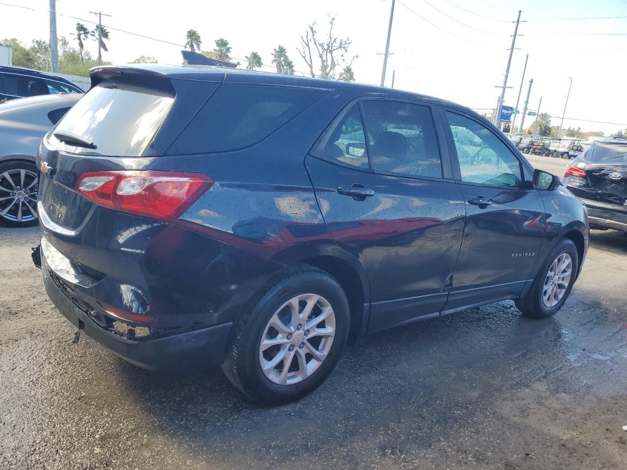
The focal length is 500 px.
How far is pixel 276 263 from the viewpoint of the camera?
8.38 ft

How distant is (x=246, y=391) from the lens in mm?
2689

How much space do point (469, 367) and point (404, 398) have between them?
0.76 metres

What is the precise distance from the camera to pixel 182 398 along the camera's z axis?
112 inches

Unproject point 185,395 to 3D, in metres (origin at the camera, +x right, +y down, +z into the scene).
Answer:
(-0.73, 0.92, 2.87)

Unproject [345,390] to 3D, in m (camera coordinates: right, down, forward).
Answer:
(0.20, 0.97, 3.10)

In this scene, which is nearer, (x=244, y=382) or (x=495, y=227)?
(x=244, y=382)

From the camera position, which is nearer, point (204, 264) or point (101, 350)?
point (204, 264)

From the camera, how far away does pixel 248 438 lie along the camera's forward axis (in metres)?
2.54

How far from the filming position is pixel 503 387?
10.9ft

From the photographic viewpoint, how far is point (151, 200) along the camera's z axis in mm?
2252

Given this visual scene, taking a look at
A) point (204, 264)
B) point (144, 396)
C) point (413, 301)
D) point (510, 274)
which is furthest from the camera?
point (510, 274)

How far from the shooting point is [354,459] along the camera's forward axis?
2465 millimetres

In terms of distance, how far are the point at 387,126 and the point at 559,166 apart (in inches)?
1167

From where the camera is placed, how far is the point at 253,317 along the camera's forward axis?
2.53 m

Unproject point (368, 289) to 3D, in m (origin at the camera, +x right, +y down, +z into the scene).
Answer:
(0.34, 0.34, 3.07)

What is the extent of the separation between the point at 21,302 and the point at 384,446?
2.96 metres

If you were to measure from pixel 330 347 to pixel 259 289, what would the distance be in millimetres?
667

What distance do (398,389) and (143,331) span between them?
65.4 inches

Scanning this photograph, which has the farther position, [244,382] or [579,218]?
[579,218]

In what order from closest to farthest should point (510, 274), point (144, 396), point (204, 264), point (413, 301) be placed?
point (204, 264), point (144, 396), point (413, 301), point (510, 274)

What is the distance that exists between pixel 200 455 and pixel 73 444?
0.60m

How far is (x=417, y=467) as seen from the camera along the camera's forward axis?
2459 mm
